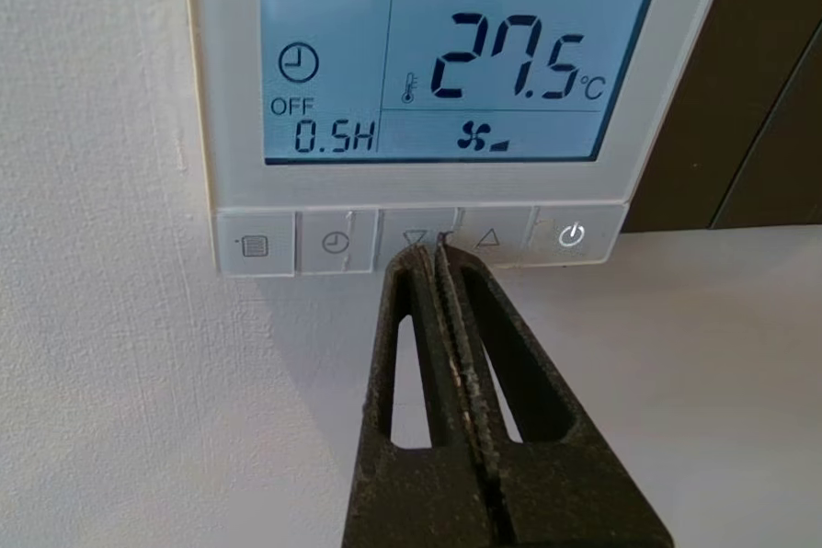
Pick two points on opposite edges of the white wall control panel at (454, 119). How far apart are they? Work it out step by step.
Actual size ≈ 8.8 cm
Edge pixels: (202, 119), (664, 119)
Apparent size = 664 - 202 = 462 px
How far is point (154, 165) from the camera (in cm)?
12.3
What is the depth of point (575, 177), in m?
0.120
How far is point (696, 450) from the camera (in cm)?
21.8
